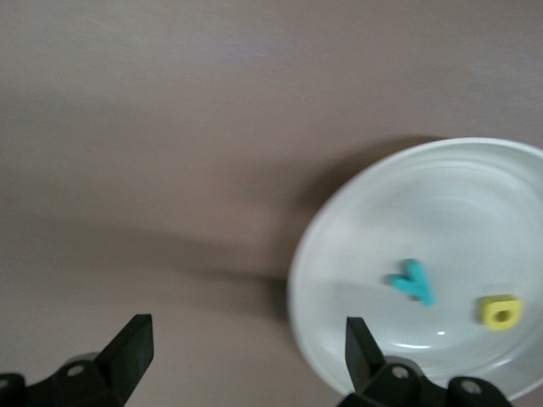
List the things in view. White plate, blue Y-shaped piece, yellow piece with a hole, black gripper fingers, plain surface.
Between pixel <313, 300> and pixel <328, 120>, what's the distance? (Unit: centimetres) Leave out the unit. 11.9
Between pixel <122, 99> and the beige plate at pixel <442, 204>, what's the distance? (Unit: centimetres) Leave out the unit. 21.2
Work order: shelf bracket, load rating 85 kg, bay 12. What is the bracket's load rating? 85 kg
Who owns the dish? Can't tell from the photo.
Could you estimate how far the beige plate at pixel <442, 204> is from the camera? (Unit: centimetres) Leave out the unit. 21.0
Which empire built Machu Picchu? The Inca Empire built Machu Picchu.
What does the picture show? A robot's black gripper fingers are near a white plate holding a small blue Y-shaped piece and a small yellow piece with a hole.
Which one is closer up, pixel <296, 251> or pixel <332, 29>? pixel <332, 29>
